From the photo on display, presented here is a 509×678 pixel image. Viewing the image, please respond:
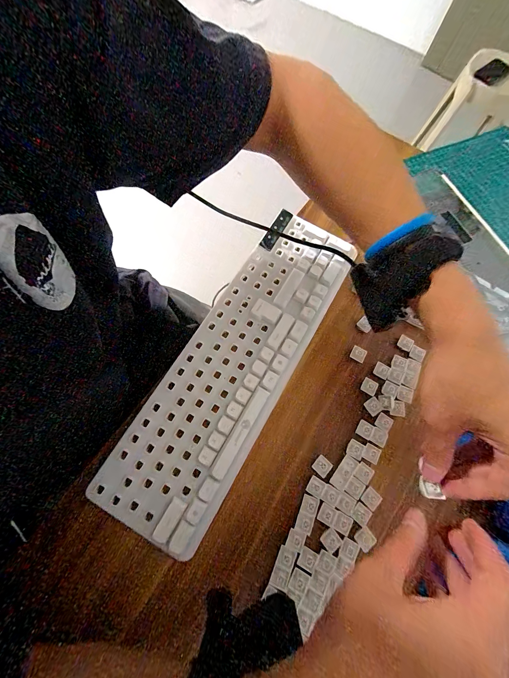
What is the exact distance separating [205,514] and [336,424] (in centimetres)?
16.8

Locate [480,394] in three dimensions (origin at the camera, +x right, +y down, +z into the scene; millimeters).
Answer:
(169, 42, 193)

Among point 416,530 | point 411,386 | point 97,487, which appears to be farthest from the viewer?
point 411,386

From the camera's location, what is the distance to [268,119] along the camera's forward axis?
21.3 centimetres

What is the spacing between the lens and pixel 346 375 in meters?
0.315

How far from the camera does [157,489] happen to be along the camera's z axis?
265 mm

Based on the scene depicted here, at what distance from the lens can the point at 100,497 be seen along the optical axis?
0.260 m

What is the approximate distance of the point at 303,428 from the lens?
29.6 cm

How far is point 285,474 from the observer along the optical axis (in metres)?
0.284

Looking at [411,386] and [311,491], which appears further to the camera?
[411,386]

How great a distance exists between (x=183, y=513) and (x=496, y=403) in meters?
0.288

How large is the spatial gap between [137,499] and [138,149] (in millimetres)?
341

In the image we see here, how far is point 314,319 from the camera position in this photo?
32.5 cm

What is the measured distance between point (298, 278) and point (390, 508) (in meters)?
0.281

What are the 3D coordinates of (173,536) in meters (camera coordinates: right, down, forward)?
(-0.079, 0.194, 0.253)

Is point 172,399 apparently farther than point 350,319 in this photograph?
No

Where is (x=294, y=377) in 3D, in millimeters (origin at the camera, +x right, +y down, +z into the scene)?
(49, 47, 313)

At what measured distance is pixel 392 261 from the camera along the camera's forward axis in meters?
0.224

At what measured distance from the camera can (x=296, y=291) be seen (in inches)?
13.07

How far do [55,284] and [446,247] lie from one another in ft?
1.056

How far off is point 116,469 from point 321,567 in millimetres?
229

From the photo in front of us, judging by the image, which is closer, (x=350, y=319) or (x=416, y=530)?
(x=416, y=530)

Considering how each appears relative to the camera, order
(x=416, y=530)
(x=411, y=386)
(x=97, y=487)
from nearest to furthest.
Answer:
1. (x=416, y=530)
2. (x=97, y=487)
3. (x=411, y=386)
